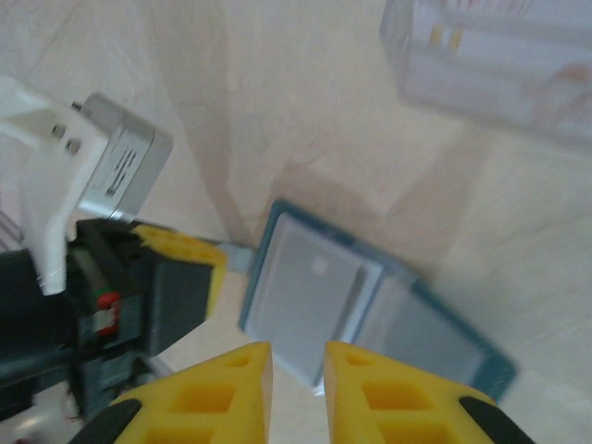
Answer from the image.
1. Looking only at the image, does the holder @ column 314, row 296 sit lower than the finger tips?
No.
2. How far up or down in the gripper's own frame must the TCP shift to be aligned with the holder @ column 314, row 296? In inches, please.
Move the gripper 2.4 in down.
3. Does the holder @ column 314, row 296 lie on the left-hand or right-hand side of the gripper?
I'm going with right.
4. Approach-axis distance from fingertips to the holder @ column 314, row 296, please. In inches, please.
Approximately 4.2 in.
